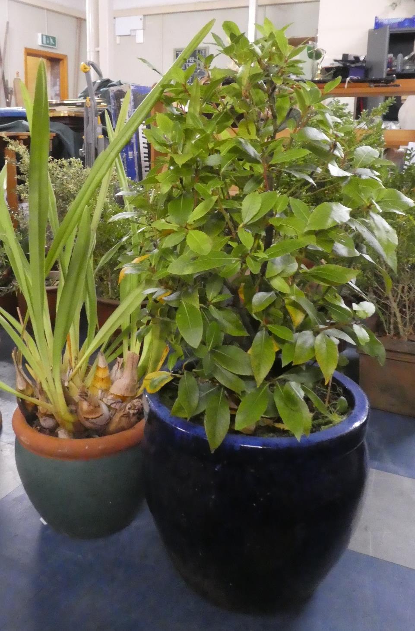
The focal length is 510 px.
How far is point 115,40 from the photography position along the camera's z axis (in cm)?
801

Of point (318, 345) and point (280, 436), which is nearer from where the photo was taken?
point (318, 345)

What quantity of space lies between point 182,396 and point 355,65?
3245 mm

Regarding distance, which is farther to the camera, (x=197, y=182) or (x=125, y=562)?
(x=125, y=562)

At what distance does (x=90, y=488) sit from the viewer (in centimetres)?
107

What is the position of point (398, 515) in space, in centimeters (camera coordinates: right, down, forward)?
(48, 51, 129)

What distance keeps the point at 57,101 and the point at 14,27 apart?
15.4ft

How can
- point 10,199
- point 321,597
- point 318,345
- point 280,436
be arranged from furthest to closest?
point 10,199 > point 321,597 > point 280,436 > point 318,345

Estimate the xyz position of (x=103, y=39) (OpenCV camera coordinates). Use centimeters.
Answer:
(-150, -396, 730)

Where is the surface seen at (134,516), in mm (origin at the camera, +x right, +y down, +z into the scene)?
(-173, 476, 1205)

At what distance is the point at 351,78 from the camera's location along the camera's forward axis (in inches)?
114

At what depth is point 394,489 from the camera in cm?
139

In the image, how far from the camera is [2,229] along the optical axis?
101 centimetres

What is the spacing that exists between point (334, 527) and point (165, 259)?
0.52 meters

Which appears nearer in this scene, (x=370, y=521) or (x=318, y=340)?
(x=318, y=340)

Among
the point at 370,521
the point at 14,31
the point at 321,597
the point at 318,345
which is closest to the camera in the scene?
the point at 318,345

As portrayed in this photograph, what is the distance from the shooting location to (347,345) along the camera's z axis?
2.31m

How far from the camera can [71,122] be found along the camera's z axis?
14.0ft

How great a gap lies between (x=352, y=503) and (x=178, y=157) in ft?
2.03

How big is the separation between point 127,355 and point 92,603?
50cm

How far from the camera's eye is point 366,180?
2.39 ft

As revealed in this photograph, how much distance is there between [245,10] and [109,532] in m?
8.12

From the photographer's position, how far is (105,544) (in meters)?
1.16
